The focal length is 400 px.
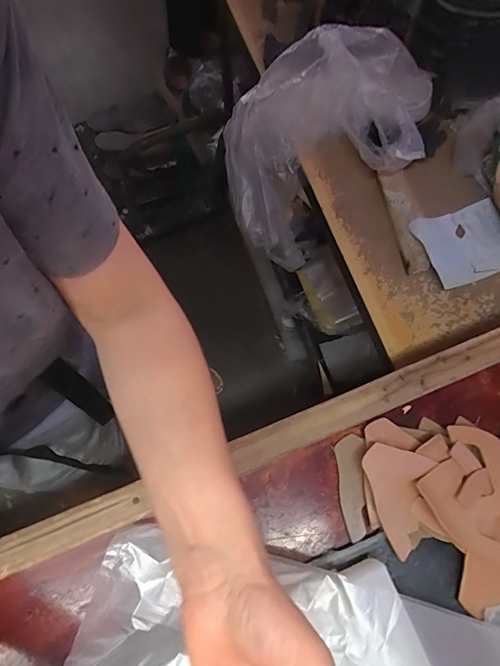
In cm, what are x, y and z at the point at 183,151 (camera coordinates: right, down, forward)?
(-26.2, -71.7, 158.7)

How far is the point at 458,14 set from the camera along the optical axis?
0.70 metres

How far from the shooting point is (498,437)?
398 millimetres

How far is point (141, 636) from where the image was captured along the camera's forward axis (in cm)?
32.1

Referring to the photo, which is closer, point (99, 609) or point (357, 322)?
point (99, 609)

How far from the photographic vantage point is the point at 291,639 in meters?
0.19

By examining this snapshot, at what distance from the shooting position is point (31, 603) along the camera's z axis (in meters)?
0.36

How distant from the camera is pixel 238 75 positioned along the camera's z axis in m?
1.40

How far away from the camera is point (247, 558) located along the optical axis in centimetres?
21.8

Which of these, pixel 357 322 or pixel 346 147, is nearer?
pixel 346 147

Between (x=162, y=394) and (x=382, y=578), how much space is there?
0.24 meters

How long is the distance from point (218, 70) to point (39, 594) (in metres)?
1.60

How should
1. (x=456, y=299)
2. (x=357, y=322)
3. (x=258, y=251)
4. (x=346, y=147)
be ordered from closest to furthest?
(x=456, y=299) < (x=346, y=147) < (x=357, y=322) < (x=258, y=251)

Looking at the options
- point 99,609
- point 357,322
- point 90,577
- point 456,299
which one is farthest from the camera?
point 357,322

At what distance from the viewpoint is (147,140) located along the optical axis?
153.3 cm

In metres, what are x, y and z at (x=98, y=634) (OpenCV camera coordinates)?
(-0.117, 0.232, 0.309)

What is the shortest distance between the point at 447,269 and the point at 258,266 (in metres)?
0.83

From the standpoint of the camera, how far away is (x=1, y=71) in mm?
192

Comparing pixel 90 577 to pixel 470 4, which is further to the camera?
pixel 470 4

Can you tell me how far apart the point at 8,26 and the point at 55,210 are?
0.09m

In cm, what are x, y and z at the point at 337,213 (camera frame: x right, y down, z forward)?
(15.2, -20.6, 69.5)

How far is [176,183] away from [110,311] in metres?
1.32

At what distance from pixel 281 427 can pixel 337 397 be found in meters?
0.06
